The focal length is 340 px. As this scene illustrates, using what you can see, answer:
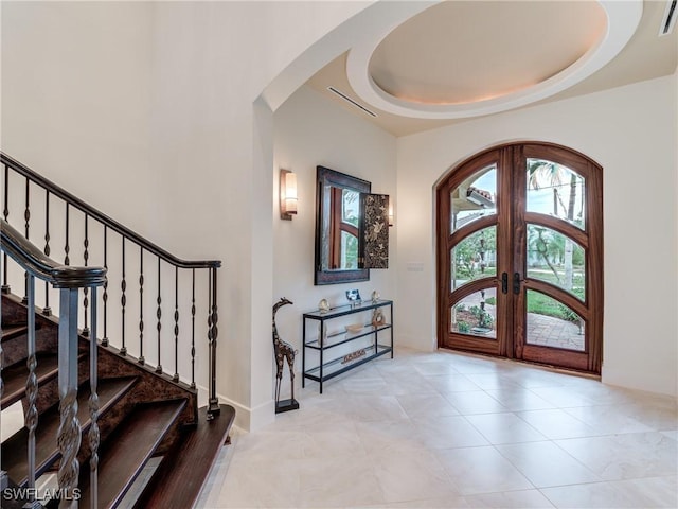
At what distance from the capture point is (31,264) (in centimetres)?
111

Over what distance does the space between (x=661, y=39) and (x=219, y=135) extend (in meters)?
3.59

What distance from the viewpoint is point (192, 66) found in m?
3.03

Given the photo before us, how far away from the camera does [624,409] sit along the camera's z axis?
2.88m

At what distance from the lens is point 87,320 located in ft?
9.12

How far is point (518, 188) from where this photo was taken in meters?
4.13

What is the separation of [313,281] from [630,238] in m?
3.23

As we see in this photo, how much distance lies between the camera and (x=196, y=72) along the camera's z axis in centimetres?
298

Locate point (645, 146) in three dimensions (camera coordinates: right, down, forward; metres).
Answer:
(3.00, -1.05, 3.30)

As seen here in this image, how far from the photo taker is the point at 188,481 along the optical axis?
178 cm

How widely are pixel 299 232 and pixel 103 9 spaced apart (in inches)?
111

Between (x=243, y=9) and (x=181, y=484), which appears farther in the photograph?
(x=243, y=9)

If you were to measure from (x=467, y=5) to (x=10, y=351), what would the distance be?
3783 mm

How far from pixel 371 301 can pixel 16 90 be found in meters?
3.87

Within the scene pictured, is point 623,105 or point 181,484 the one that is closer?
point 181,484

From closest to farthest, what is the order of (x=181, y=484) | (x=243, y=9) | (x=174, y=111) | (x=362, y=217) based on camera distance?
(x=181, y=484) → (x=243, y=9) → (x=174, y=111) → (x=362, y=217)

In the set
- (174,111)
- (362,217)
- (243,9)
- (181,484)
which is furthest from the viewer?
(362,217)

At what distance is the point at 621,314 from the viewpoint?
11.3ft

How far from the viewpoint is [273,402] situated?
105 inches

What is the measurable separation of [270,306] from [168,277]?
1212 mm

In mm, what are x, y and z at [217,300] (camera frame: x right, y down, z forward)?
(-979, 372, 2725)

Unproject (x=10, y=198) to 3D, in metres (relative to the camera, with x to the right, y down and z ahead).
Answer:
(-2.66, -0.45, 2.73)
